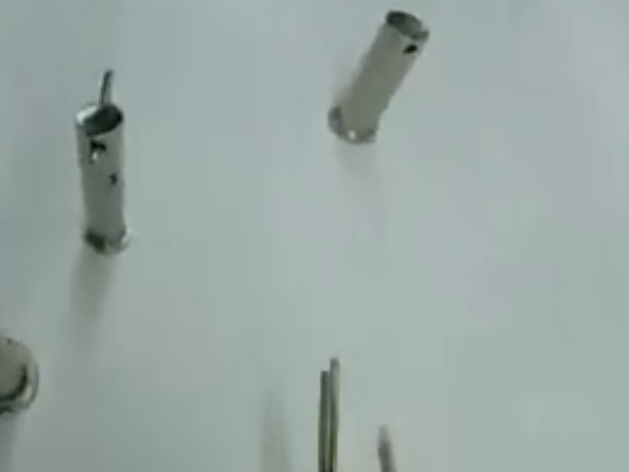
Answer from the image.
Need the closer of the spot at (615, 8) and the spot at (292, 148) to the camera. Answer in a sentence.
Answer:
Between the spot at (615, 8) and the spot at (292, 148), the one that comes first in depth is the spot at (292, 148).
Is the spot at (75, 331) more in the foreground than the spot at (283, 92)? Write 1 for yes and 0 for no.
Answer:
1
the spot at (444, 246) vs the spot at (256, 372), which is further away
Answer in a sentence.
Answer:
Looking at the spot at (444, 246) and the spot at (256, 372), the one further back is the spot at (444, 246).
